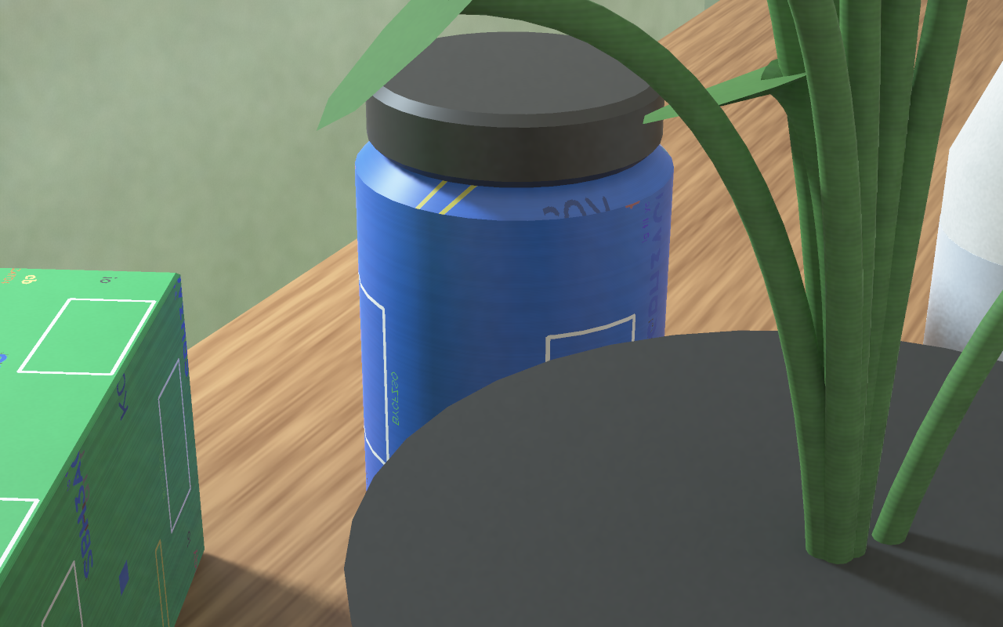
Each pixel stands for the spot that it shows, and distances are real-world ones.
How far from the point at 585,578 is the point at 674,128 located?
49.3cm

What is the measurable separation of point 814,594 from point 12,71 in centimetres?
59.6

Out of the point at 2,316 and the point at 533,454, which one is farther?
the point at 2,316

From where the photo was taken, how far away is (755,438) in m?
0.22

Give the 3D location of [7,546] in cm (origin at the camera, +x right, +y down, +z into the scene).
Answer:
(-7.8, 3.7, 25.3)

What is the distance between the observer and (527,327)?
0.32 metres

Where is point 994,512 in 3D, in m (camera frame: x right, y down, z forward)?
(0.062, 0.025, 0.200)

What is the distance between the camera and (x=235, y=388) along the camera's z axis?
0.46 metres

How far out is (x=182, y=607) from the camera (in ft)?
1.19

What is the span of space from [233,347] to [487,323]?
7.01 inches

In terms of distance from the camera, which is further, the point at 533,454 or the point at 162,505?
the point at 162,505

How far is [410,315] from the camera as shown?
0.33 m

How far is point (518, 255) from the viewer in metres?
0.31

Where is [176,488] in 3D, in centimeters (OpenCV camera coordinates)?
(-7.2, 3.9, 35.3)

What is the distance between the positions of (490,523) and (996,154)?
16.3 cm

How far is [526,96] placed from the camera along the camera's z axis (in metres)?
0.32

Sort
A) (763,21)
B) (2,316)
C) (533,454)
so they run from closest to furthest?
(533,454) → (2,316) → (763,21)

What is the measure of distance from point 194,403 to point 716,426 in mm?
257

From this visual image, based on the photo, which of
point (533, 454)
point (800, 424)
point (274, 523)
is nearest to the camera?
point (800, 424)

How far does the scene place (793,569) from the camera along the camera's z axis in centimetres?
18.9

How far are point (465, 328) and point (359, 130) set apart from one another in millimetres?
679

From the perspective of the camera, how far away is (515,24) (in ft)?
3.79

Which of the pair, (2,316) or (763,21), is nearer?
(2,316)
